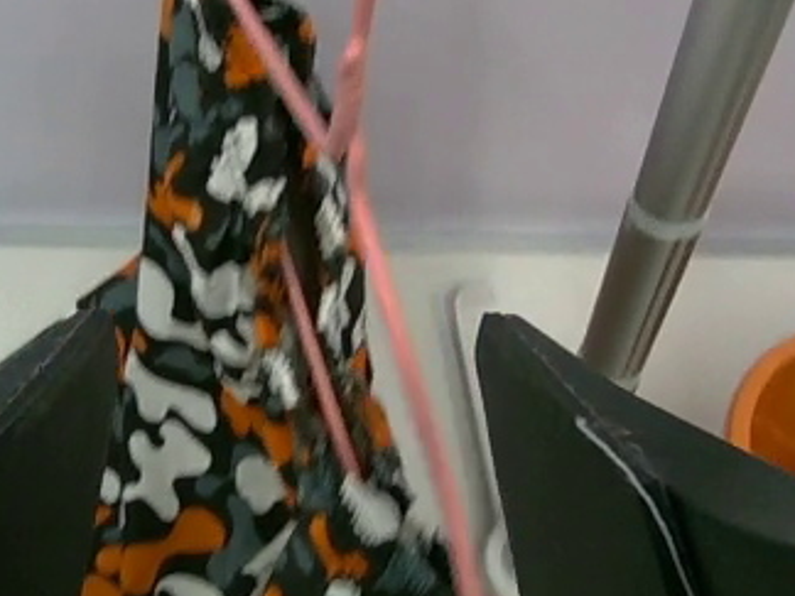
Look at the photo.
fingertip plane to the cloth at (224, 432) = 15.7 cm.
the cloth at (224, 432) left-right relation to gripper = Left.
